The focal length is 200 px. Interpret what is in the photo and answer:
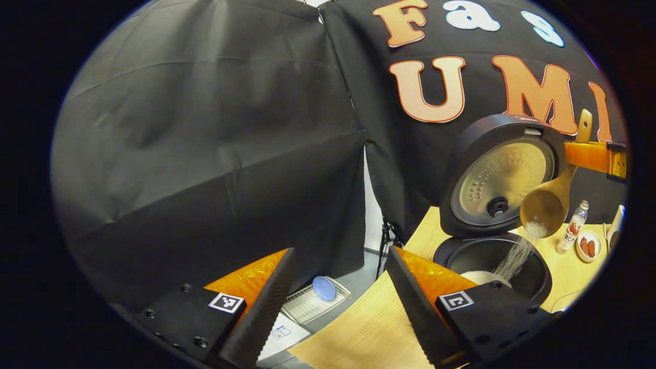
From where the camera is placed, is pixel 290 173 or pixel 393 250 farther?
pixel 290 173

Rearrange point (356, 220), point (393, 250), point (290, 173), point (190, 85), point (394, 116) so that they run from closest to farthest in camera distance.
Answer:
point (393, 250) → point (190, 85) → point (290, 173) → point (394, 116) → point (356, 220)

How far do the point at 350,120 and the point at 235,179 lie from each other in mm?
661

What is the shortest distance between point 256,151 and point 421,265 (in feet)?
1.830

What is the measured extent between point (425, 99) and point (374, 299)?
2.740 feet

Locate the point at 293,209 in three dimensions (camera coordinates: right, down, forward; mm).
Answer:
(-129, 107, 699)

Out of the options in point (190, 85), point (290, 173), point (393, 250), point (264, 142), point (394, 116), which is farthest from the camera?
point (394, 116)

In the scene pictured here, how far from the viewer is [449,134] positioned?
2.164 ft

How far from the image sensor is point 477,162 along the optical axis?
205 mm

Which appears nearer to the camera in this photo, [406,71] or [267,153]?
[267,153]

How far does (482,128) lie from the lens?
0.569ft

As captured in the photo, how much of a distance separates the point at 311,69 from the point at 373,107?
15.03 inches

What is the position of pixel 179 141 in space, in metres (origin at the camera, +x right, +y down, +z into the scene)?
(-0.389, -0.119, 0.382)

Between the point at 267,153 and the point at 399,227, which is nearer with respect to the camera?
the point at 267,153

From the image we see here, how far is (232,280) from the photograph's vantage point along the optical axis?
0.093 m

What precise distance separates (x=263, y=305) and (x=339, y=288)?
1329mm

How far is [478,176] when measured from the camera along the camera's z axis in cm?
22.7

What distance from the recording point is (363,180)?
3.539ft

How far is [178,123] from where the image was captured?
37.3 centimetres

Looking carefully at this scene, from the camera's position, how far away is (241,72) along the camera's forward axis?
1.603 ft

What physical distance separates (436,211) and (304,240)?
1.938ft

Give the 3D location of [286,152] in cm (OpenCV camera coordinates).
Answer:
(-14.2, -12.3, 63.9)

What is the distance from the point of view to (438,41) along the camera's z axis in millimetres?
473
